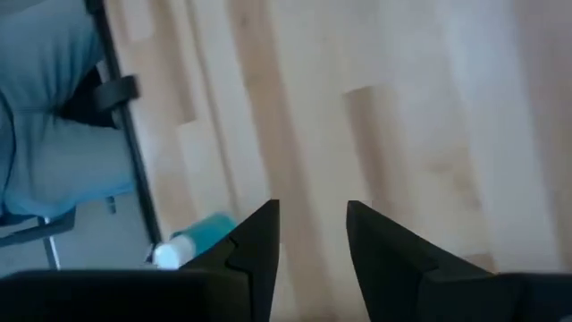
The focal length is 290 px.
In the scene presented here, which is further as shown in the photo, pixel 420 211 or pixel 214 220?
pixel 214 220

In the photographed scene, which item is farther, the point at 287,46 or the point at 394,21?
the point at 287,46

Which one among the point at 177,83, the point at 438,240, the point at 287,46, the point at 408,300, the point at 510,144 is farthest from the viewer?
the point at 177,83

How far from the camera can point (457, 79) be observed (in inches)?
9.00

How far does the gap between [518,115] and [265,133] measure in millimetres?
206

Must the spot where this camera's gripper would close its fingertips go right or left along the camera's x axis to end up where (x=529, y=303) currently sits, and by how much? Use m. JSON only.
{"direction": "right", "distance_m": 0.019}

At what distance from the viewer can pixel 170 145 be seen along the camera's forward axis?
31.3cm

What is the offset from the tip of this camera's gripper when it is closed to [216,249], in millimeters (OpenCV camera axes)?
(-27, 2, -41)

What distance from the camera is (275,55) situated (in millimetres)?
270

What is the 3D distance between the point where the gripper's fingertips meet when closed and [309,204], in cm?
16.6

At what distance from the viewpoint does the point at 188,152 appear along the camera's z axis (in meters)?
0.307

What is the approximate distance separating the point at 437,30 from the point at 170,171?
0.286m

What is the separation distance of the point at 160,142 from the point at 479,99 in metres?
0.304

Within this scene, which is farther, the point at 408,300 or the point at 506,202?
the point at 506,202

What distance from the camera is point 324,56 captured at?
0.257m

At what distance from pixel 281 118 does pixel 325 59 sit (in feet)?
0.215

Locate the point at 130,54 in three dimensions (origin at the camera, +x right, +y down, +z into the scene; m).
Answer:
(-0.171, -0.119, 0.317)

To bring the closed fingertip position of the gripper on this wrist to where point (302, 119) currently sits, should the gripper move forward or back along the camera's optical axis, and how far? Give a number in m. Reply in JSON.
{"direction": "forward", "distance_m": 0.159}

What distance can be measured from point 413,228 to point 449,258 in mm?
203

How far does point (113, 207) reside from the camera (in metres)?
1.149

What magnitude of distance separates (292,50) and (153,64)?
0.508ft

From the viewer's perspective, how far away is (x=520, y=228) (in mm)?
225

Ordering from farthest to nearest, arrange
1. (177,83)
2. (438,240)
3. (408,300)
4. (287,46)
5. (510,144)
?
(177,83), (287,46), (438,240), (510,144), (408,300)

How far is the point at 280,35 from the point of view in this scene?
26.7 cm

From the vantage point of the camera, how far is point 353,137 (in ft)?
0.841

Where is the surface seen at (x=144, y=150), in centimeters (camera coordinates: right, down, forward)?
(-15.8, -1.3, 32.4)

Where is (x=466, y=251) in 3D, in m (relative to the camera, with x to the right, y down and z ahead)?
(0.149, 0.074, 0.238)
